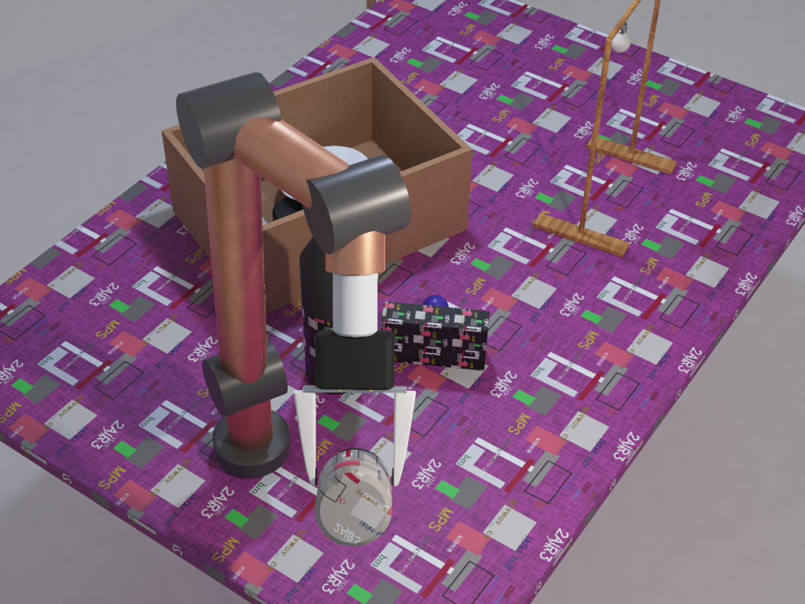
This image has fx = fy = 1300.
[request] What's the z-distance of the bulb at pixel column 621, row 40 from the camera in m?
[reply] 1.96 m
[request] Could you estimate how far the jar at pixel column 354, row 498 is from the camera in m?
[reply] 1.37 m
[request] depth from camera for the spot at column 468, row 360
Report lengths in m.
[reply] 1.95 m
